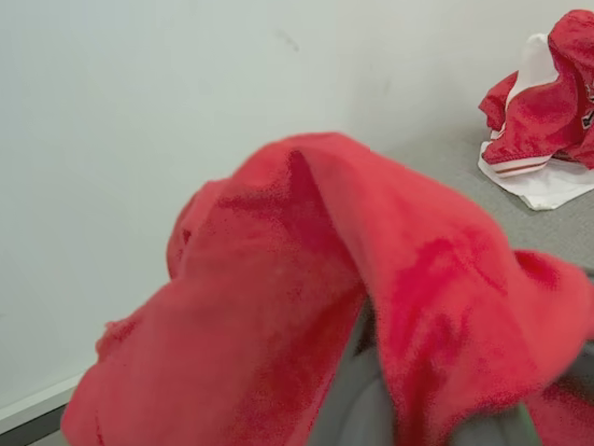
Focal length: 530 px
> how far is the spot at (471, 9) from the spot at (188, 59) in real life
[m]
About 0.444 m.
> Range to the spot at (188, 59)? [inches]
About 23.0 in.
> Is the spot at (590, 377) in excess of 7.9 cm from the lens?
Yes.
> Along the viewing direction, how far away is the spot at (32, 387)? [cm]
About 67.7 cm.
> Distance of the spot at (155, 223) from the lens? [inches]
About 26.0 in.
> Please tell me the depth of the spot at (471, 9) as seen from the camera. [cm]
About 76.7 cm.
